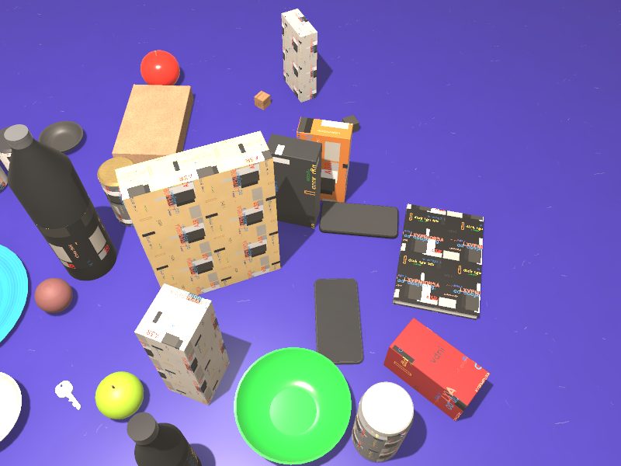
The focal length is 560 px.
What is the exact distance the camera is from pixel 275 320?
91.5cm

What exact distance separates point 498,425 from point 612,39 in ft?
3.345

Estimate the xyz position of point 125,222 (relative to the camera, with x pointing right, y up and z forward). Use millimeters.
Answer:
(-335, 19, 1006)

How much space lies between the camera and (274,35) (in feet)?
4.403

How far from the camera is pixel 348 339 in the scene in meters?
0.889

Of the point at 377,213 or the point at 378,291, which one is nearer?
the point at 378,291

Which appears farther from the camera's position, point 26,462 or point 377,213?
point 377,213

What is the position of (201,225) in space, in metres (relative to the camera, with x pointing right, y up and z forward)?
(-0.156, 0.011, 0.793)

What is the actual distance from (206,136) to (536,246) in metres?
0.678

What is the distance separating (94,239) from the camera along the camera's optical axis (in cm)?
89.0

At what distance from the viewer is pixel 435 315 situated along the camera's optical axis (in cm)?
92.3

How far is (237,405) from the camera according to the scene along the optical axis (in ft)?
2.610

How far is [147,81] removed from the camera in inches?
46.91

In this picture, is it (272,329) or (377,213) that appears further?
(377,213)

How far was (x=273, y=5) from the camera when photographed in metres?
1.410

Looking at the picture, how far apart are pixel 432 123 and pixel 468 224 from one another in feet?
0.903

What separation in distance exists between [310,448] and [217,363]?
180 mm
